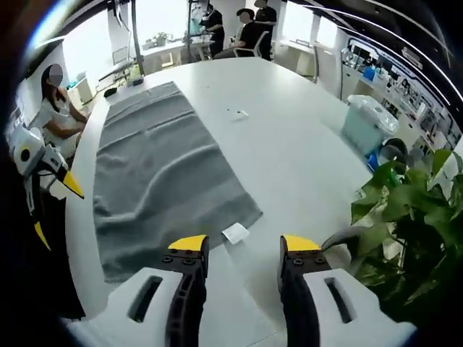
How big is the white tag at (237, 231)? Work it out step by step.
Real size ≈ 3.3 cm
Opposite edges: (227, 239), (245, 227)
Size in the image = √((245 - 227)² + (239 - 227)²) = 22 px
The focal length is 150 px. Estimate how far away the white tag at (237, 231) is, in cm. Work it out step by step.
Distance from the camera = focal length × real size / size in the image = 150 × 3.3 / 22 = 22.5 cm
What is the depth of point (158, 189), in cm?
26.4
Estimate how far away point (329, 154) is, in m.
0.356
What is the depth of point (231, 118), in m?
0.411
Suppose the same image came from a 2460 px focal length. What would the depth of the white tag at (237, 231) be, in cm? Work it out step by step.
Distance from the camera = focal length × real size / size in the image = 2460 × 3.3 / 22 = 369.0 cm
